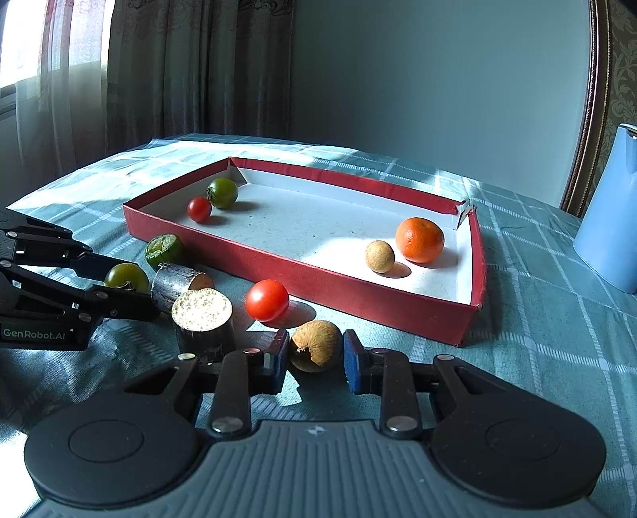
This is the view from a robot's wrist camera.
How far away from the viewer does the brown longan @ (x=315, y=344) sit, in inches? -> The camera is 5.2 inches from the brown longan @ (x=315, y=344).
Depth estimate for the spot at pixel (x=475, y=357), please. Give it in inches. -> Around 6.6 inches.
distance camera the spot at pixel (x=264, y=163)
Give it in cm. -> The depth is 37.4 centimetres.
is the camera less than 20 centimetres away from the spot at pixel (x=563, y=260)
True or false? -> False.
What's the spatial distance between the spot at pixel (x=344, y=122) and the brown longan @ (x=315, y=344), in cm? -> About 121.2 centimetres, straight-line.
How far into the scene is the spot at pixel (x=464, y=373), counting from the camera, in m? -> I'd say 0.078 metres.
